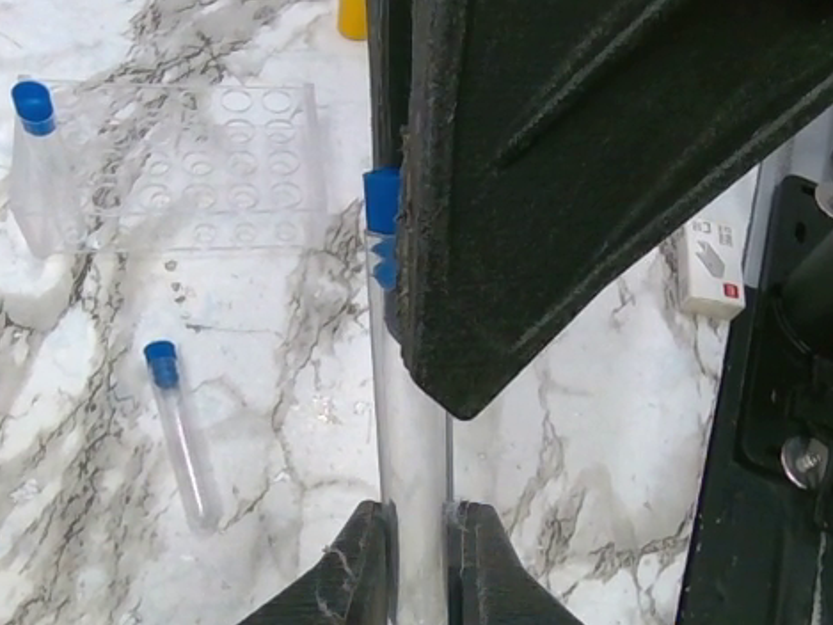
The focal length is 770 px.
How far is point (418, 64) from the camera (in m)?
0.093
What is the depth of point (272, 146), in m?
0.399
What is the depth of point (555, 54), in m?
0.093
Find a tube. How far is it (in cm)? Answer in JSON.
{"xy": [174, 407], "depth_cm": 33.2}
